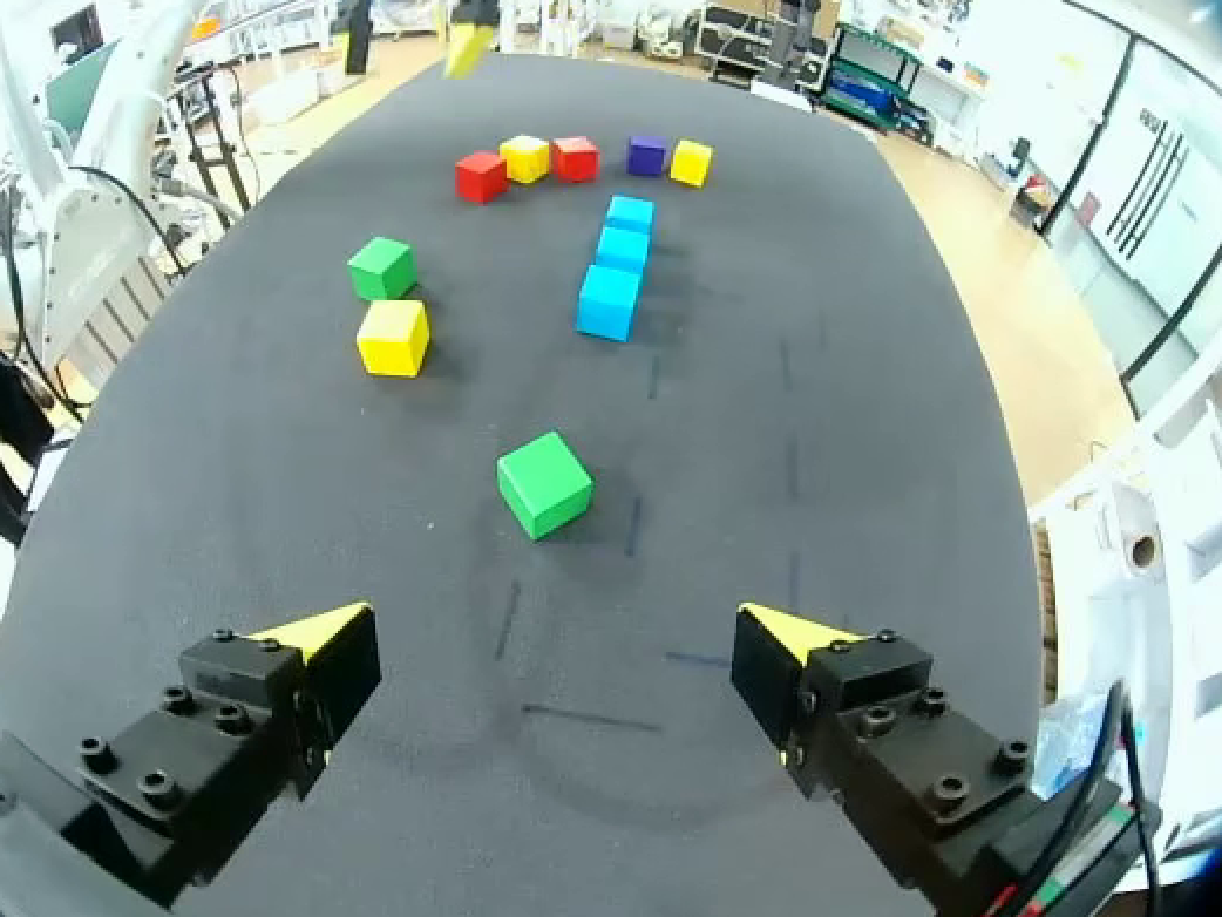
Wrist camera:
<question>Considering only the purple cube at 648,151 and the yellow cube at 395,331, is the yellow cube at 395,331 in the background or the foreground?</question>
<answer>the foreground</answer>
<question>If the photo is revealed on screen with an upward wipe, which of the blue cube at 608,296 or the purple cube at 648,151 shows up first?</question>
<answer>the blue cube</answer>
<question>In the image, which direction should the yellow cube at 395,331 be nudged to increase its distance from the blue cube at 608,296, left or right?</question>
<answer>left</answer>
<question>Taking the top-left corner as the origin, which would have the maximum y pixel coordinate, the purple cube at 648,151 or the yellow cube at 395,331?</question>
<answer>the yellow cube</answer>
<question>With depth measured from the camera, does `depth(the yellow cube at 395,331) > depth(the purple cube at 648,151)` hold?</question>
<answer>no</answer>
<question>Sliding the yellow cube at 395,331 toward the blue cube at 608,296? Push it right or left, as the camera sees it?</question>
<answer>right</answer>
